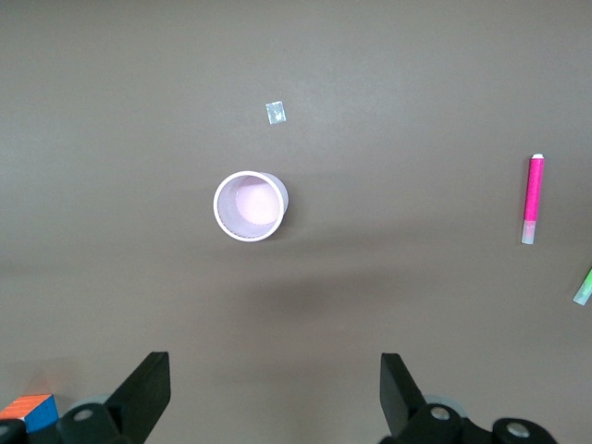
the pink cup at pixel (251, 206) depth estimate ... 0.543 m
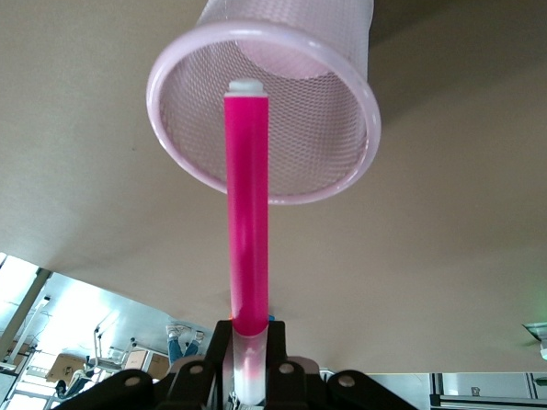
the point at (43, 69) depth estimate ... 0.249 m
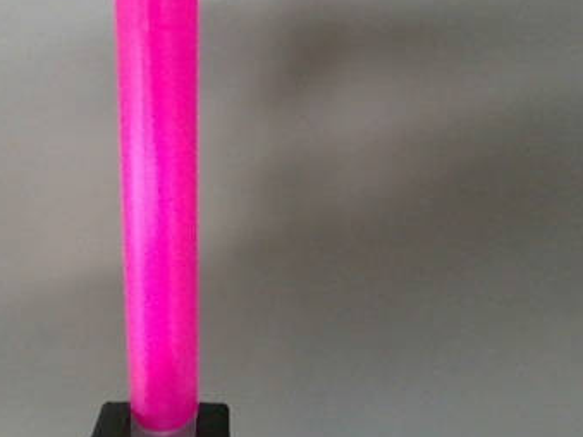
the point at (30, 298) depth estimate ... 0.242 m
